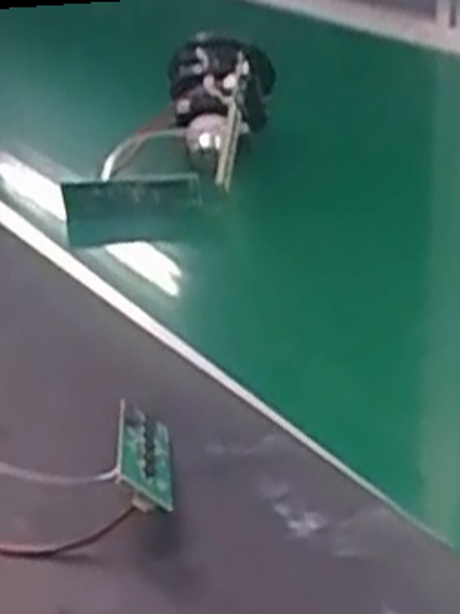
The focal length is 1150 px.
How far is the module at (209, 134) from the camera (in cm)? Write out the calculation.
Edge pixels: (255, 45), (77, 248)
Actual size ≈ 16.2 cm
Size in pixels = √((255 − 77)² + (248 − 45)²) = 270 px
Depth = focal length × actual size ÷ size in pixels = 1150 × 16.2 ÷ 270 = 69.0 cm
